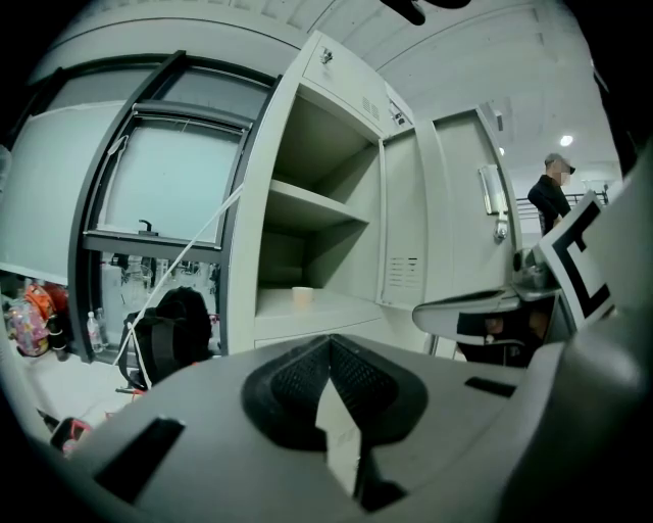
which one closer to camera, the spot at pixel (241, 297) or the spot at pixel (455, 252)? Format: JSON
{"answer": "spot at pixel (241, 297)"}
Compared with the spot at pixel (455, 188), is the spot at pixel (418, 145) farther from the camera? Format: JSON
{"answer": true}
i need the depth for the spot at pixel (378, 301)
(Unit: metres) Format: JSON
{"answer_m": 0.309}
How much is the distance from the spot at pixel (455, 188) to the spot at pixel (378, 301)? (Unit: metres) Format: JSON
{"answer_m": 0.272}
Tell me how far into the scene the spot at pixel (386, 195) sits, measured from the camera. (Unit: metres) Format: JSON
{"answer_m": 0.327}
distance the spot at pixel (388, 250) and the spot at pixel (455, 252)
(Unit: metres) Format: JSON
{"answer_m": 0.134}
